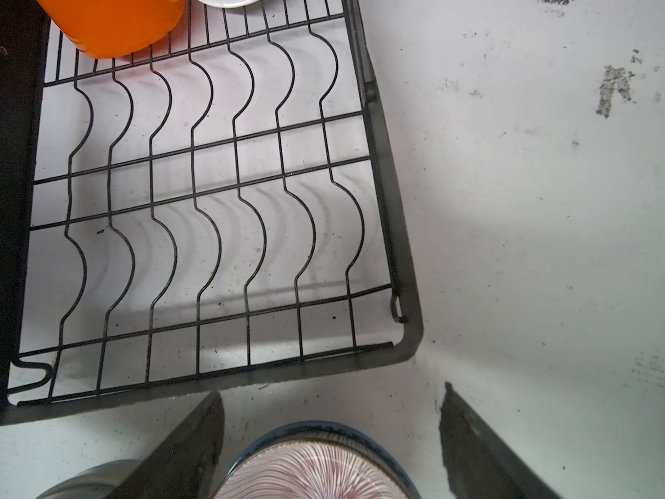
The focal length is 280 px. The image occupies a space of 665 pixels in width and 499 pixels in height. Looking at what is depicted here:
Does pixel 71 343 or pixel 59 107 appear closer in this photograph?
pixel 71 343

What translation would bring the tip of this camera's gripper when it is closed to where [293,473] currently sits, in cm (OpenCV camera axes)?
(-1.7, 4.7, 3.5)

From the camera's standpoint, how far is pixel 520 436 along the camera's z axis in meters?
0.186

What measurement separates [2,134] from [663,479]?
0.506 m

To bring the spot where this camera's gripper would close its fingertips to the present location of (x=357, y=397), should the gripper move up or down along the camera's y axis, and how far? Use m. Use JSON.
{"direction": "down", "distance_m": 0.048}

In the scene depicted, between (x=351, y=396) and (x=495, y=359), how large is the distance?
0.103m

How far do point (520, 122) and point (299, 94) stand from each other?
181mm

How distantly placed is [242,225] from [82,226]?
0.468ft

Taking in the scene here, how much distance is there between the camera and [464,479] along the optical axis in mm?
80

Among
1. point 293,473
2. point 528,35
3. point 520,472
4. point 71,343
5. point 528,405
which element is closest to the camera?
point 520,472

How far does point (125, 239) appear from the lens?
8.68 inches

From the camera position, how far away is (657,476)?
0.175 meters

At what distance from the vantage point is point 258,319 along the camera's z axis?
20.3 centimetres

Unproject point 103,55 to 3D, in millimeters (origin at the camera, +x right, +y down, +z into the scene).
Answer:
(-199, -157, 241)

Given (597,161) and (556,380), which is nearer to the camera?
(556,380)

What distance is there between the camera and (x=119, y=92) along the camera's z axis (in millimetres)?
246

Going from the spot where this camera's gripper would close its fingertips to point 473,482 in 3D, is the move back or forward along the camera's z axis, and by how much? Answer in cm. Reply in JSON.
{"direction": "back", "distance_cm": 1.9}

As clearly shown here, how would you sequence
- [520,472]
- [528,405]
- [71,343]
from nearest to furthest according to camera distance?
1. [520,472]
2. [528,405]
3. [71,343]

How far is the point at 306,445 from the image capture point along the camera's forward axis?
13.3 centimetres

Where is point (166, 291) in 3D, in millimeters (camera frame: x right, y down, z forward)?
(-125, 29, 212)

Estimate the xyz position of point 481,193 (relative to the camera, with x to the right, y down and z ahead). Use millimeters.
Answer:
(117, -41, 218)

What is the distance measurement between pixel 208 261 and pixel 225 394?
0.296 feet

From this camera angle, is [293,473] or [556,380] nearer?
[293,473]

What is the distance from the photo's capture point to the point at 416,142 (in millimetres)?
230

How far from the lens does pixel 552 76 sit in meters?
0.232

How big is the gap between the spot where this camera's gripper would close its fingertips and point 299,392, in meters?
0.114

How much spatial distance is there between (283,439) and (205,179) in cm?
18.1
